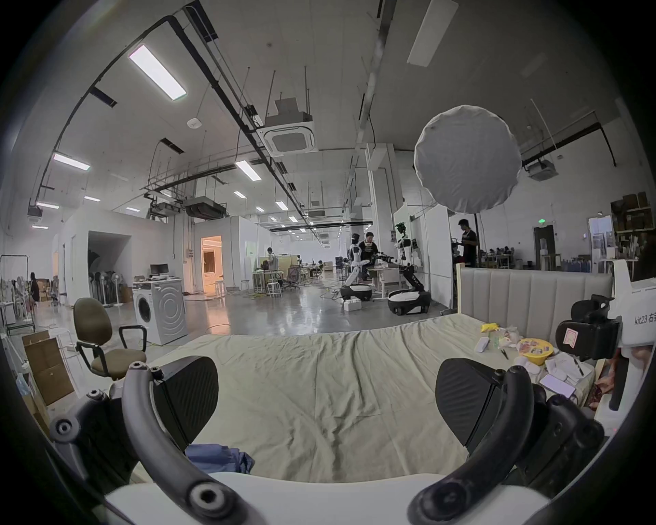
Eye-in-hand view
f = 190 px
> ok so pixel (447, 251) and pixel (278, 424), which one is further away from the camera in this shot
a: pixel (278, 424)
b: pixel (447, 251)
b: pixel (447, 251)
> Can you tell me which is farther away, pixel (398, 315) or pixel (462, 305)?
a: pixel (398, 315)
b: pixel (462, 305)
a: pixel (398, 315)
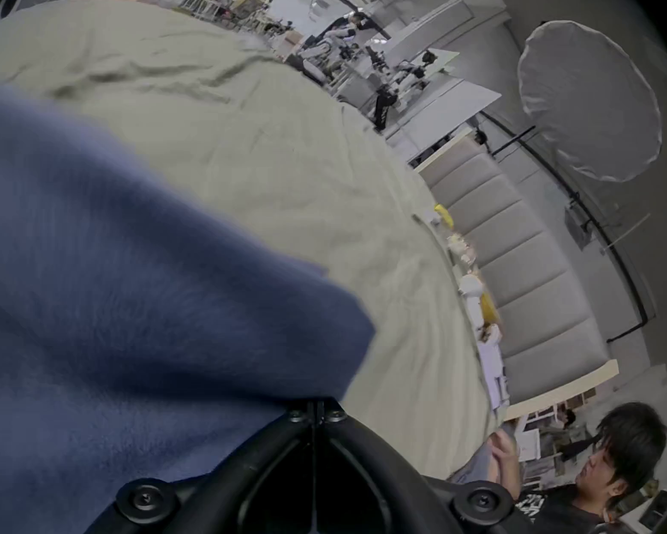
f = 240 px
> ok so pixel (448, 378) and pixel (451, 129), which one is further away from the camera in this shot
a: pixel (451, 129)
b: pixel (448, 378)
a: pixel (451, 129)
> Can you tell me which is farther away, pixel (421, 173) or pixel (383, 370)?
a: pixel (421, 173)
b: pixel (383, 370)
a: pixel (421, 173)
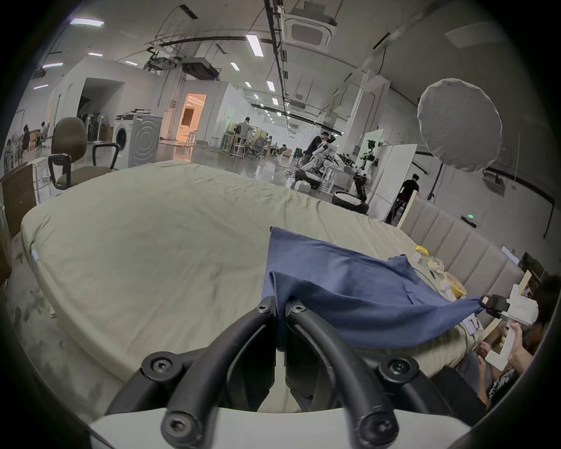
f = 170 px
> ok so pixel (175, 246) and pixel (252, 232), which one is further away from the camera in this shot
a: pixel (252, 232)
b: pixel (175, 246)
a: pixel (252, 232)
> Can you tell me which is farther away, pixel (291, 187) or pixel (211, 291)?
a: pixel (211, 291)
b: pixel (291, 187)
b: pixel (291, 187)
